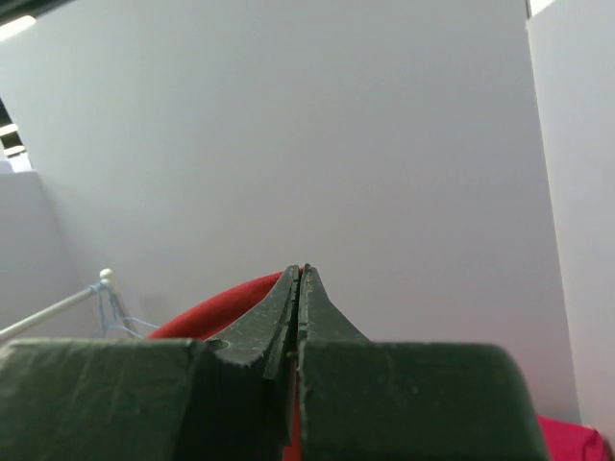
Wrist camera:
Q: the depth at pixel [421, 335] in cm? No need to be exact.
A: approximately 87cm
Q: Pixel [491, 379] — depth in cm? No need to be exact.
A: approximately 3cm
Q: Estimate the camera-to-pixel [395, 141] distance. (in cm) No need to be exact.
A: approximately 77cm
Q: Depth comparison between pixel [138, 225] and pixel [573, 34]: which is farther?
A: pixel [138, 225]
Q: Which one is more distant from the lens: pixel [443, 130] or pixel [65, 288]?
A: pixel [65, 288]
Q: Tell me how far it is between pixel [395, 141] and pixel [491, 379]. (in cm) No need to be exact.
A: approximately 78cm
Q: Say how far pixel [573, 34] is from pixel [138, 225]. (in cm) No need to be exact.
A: approximately 97cm
